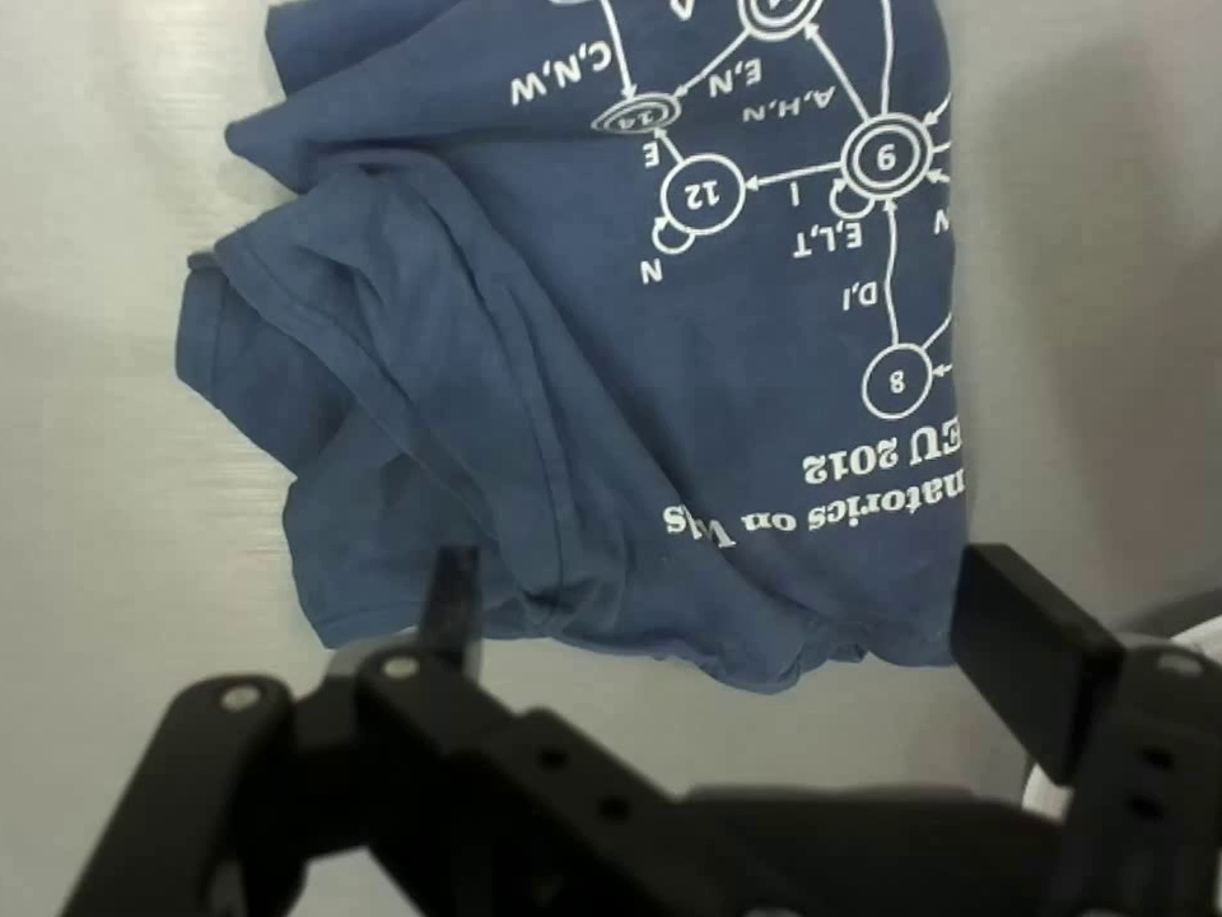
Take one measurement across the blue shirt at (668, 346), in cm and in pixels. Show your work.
Actual span ≈ 28.2 cm
Endpoints: (177, 346), (951, 346)
Apparent span = 951 − 177 = 774 px
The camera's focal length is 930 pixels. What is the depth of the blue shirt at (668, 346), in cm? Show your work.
Distance = focal length × actual span / apparent span = 930 × 28.2 / 774 = 33.9 cm
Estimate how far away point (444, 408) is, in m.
0.333
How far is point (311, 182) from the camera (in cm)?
30.4
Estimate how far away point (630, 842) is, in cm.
8.1
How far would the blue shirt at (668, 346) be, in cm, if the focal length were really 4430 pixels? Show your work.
Distance = focal length × actual span / apparent span = 4430 × 28.2 / 774 = 161.4 cm
